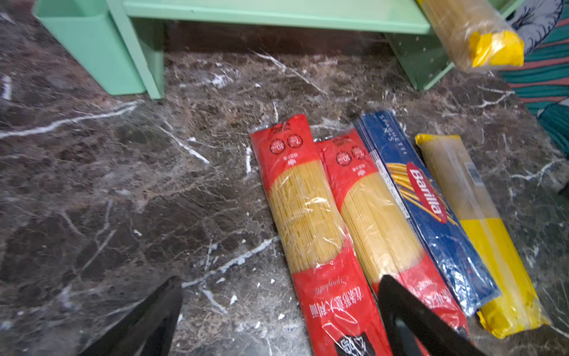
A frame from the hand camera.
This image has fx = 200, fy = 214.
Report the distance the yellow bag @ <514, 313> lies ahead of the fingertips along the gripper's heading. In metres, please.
Close to 0.080 metres.
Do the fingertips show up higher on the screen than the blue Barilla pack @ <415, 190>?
No.
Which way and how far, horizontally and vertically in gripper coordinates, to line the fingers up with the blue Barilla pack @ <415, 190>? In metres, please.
Aligning the claw with the blue Barilla pack @ <415, 190> in the gripper's own frame takes 0.187 metres to the right and 0.054 metres down.
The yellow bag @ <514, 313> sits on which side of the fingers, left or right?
Confirmed: right.
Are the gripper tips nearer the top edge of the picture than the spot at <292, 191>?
No.
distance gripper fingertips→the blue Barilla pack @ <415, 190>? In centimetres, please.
About 25.5 centimetres from the blue Barilla pack @ <415, 190>.
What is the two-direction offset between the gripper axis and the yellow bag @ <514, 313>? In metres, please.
In the end effector's frame, pointing the fingers straight at the yellow bag @ <514, 313> calls for a shift of 0.288 metres to the right and 0.164 metres down.
